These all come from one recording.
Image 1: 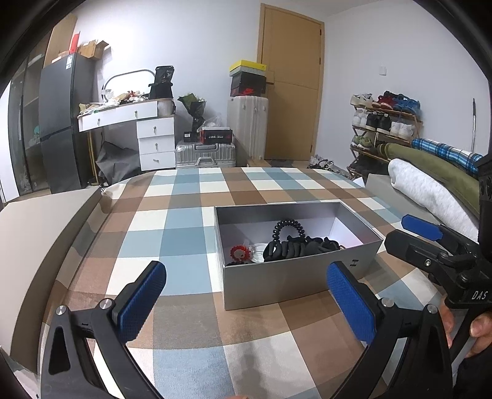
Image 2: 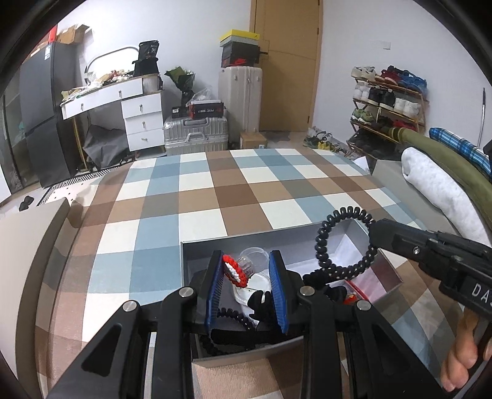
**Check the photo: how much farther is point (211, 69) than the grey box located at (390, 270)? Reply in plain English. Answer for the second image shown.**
The depth of point (211, 69) minus the depth of the grey box located at (390, 270) comes out to 1327 millimetres.

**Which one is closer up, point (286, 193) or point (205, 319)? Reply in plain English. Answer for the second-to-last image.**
Comparing point (286, 193) with point (205, 319), the nearer to the camera is point (205, 319).

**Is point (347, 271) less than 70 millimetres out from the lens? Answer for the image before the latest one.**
no

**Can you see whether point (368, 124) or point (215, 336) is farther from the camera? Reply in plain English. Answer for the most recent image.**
Comparing how far point (368, 124) and point (215, 336) are from the camera, the farther is point (368, 124).

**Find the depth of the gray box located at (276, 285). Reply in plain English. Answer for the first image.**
The camera sees the gray box located at (276, 285) at a depth of 160 millimetres.

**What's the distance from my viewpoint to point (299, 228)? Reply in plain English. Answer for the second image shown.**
Along the camera's viewing axis, point (299, 228) is 174 millimetres out.

